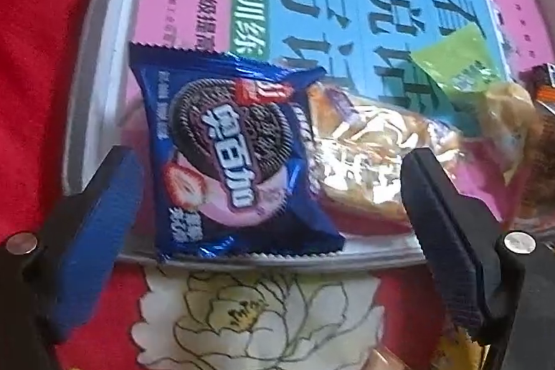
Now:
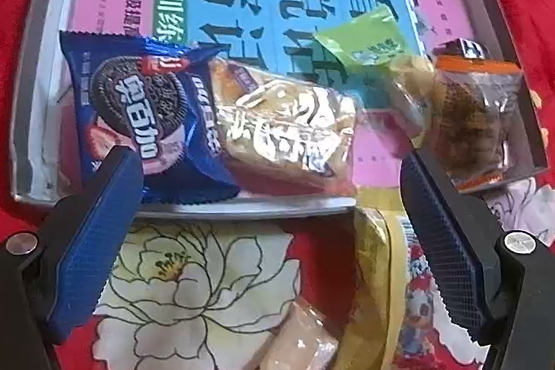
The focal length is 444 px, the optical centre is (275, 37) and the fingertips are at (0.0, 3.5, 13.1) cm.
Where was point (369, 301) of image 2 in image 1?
[457, 350]
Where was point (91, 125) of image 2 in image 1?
[170, 163]
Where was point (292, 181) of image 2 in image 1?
[386, 221]
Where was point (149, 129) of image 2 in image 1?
[243, 171]
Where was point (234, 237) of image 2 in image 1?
[320, 284]
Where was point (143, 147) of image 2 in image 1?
[236, 193]
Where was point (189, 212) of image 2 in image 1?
[276, 261]
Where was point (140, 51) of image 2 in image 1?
[231, 73]
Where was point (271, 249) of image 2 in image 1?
[358, 296]
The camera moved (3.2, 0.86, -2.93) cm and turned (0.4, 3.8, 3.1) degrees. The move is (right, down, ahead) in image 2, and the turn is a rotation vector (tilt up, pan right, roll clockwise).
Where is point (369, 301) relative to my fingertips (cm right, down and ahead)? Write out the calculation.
Same point in image 1: (457, 350)
Lens distortion: too large to triangulate
Depth by eye ≈ 17.7 cm
Right of the camera ≈ 4.3 cm
Down from the camera ≈ 12.3 cm
From the fingertips = (right, down, depth) - fingertips = (4.3, 12.3, 17.7) - (0.0, 3.5, 13.1) = (4.3, 8.8, 4.6) cm
Would closing now pinch that exact spot? no
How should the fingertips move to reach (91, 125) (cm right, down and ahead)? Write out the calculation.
Same point in image 1: (170, 163)
Lens distortion: too large to triangulate
Depth by eye ≈ 16.1 cm
Right of the camera ≈ -7.2 cm
Down from the camera ≈ 3.5 cm
From the fingertips = (right, down, depth) - fingertips = (-7.2, 3.5, 16.1) - (0.0, 3.5, 13.1) = (-7.2, 0.0, 3.0) cm
Would closing now pinch that exact spot? no
